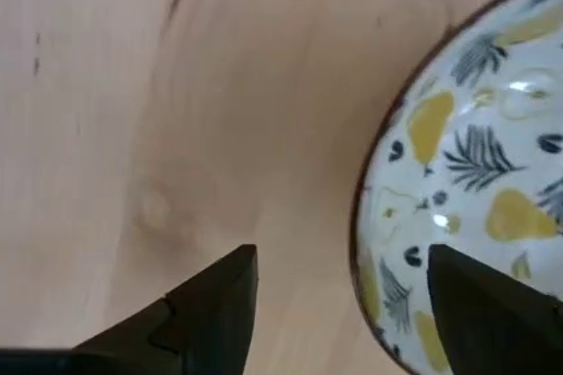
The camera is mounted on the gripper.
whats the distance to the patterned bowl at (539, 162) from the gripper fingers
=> 0.092 m.
